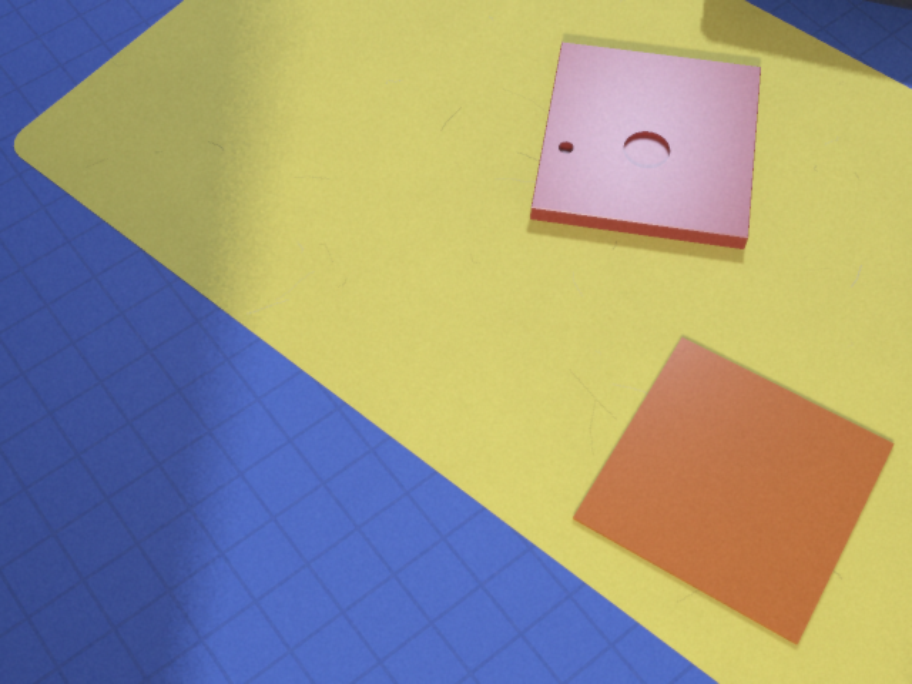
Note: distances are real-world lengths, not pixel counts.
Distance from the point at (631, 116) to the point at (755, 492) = 20.1 cm
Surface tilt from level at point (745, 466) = 0°
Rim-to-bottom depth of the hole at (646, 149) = 0.3 cm
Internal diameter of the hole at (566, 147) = 0.8 cm
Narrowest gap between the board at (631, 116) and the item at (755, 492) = 5.4 cm
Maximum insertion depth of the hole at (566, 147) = 0.4 cm
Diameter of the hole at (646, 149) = 2.3 cm
